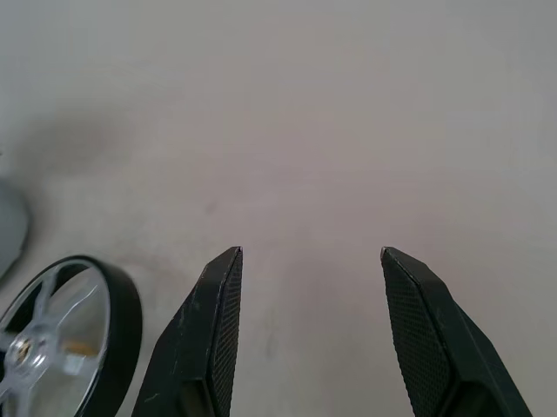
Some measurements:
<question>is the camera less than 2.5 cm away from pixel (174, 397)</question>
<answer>No.</answer>
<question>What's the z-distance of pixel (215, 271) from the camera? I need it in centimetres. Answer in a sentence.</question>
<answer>The camera sees pixel (215, 271) at a depth of 8.4 cm.</answer>
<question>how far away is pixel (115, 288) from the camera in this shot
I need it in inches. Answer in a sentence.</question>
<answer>The camera is separated from pixel (115, 288) by 5.3 in.</answer>
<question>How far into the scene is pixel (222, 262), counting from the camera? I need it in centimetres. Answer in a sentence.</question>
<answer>Relative to the camera, pixel (222, 262) sits at a depth of 8.9 cm.</answer>
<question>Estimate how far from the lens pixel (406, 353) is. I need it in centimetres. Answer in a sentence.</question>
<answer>Pixel (406, 353) sits 8.0 cm from the camera.</answer>
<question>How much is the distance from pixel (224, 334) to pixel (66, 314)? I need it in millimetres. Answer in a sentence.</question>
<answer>Pixel (66, 314) lies at a distance from pixel (224, 334) of about 92 mm.</answer>
